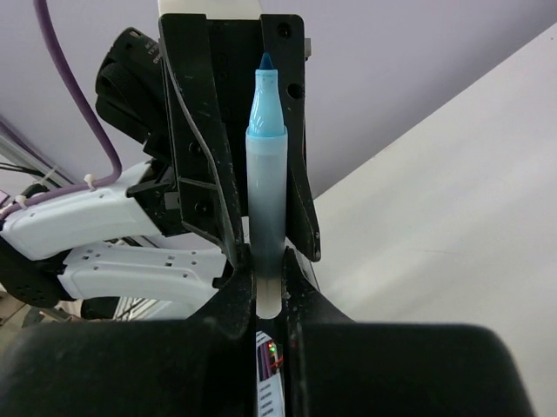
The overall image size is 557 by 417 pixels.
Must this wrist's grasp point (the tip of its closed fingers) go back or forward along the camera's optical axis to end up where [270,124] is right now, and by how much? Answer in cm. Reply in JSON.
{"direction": "back", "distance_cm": 4.0}

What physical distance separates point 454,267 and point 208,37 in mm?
358

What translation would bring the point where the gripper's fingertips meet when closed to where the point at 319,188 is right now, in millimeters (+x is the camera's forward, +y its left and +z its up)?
(592, -95, 65)

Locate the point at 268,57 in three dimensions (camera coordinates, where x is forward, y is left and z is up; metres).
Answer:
(0.112, 0.003, 0.050)

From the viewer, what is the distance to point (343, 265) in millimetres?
500

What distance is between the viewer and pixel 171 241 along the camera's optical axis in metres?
0.762

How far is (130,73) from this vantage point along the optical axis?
23.0cm

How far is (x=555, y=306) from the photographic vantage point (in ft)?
0.979

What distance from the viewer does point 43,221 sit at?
13.20 inches

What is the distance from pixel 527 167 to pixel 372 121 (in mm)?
312

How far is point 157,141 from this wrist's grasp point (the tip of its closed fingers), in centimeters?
16.6

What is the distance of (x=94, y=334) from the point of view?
34 mm

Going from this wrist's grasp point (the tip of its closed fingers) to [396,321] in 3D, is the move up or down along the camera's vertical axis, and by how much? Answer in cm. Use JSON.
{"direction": "down", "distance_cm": 10.8}

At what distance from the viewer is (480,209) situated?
0.411 metres

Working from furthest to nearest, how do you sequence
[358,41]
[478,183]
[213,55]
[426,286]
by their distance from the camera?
1. [358,41]
2. [478,183]
3. [426,286]
4. [213,55]

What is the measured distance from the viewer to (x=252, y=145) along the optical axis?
0.112 m

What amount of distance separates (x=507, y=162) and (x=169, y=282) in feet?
1.461

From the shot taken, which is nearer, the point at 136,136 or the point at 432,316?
the point at 136,136

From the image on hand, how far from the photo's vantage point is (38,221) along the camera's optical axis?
1.104ft

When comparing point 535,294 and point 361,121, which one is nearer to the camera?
point 535,294

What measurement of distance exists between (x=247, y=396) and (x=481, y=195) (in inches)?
17.71

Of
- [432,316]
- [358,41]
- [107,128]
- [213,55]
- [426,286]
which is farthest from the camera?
[107,128]

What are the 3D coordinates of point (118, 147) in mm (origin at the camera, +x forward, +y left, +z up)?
(653, 305, 120)

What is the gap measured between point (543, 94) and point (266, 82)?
0.532 meters

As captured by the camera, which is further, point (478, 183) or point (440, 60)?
point (440, 60)

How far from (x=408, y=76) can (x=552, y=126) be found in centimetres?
27.2

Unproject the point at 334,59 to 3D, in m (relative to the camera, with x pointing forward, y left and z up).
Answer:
(0.600, -0.102, 0.266)
